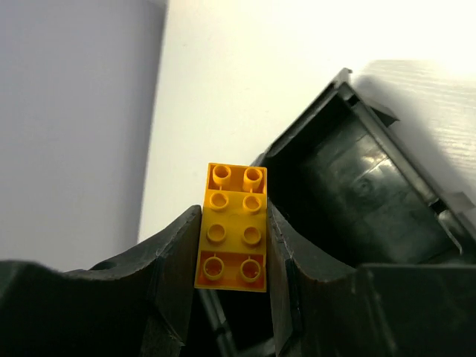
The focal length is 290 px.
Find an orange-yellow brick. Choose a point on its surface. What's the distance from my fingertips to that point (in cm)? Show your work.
Where the fingertips would meet: pixel (233, 213), depth ≈ 14.9 cm
Orange-yellow brick: pixel (232, 227), depth ≈ 14.2 cm
Ahead = object depth − fingertip depth = 14.2 − 14.9 = -0.7 cm
Right of the fingertips ≈ 0.0 cm
Down from the fingertips ≈ 0.6 cm
Straight-line distance = √(ahead² + right² + down²) = √((-0.7)² + 0.0² + 0.6²) = 0.9 cm
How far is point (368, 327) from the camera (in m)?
0.032
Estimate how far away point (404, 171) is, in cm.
18.3
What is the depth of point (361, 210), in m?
0.278
